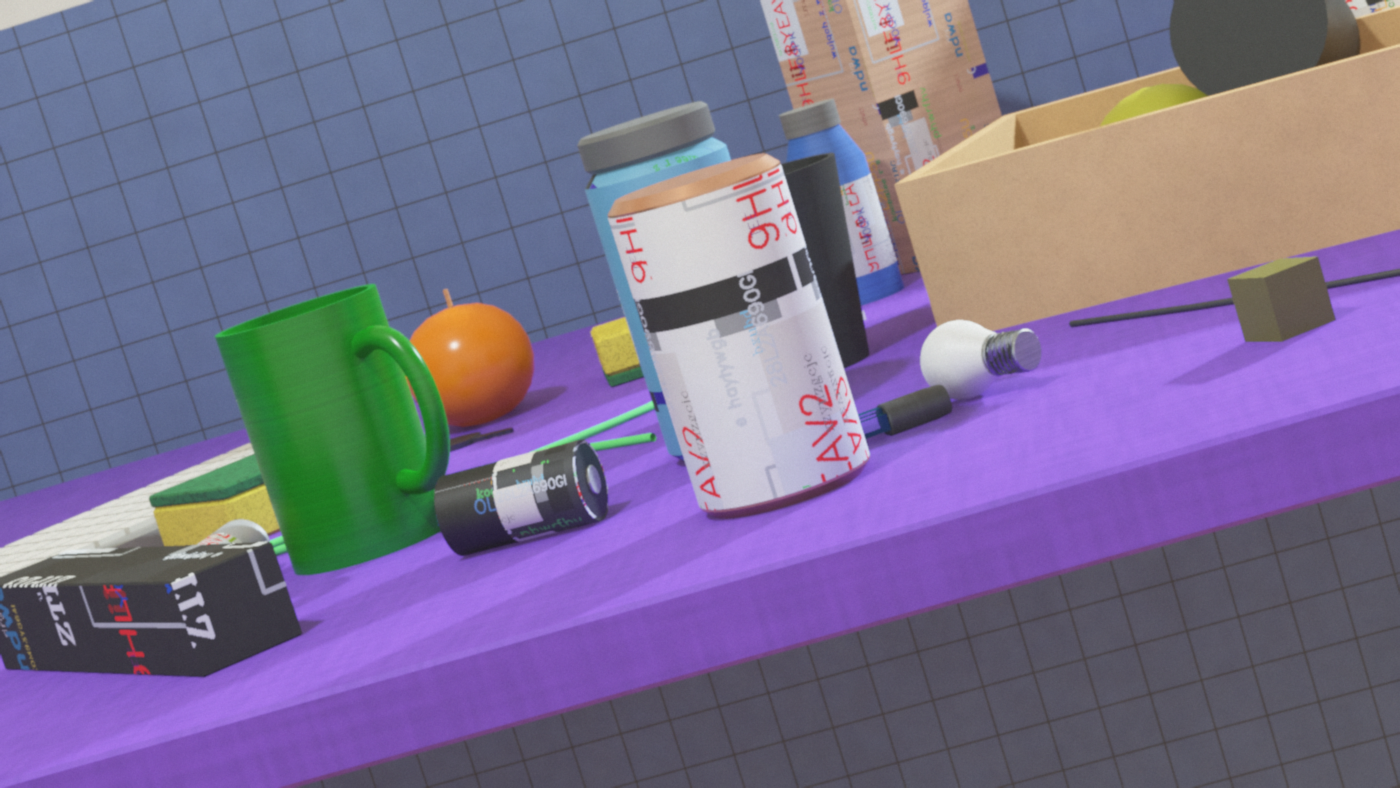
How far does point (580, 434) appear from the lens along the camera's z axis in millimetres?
1417

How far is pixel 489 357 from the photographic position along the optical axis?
155.7 centimetres

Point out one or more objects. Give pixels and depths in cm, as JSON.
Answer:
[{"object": "can", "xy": [739, 337], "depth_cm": 108.6}, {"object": "mug", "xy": [339, 428], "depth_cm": 126.1}]

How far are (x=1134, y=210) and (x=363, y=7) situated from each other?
69.3 centimetres

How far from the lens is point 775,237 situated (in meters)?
1.091

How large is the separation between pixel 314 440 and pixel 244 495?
17.0 cm

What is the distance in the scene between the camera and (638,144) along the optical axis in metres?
1.221

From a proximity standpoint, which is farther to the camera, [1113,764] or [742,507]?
[1113,764]

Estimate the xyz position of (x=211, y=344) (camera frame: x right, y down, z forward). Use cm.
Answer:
(-30.8, -3.1, 191.8)

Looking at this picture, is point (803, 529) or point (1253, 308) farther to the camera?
point (1253, 308)

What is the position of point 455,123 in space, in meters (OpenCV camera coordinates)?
(-0.151, -0.167, 1.879)

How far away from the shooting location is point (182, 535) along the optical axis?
1.453 meters

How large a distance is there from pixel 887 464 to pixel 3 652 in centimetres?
40.2

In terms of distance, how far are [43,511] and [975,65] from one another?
0.616 meters

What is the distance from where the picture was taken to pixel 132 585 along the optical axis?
1146 millimetres

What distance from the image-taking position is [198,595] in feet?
3.685

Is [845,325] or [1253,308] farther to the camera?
[845,325]

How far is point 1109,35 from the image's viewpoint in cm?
183.0
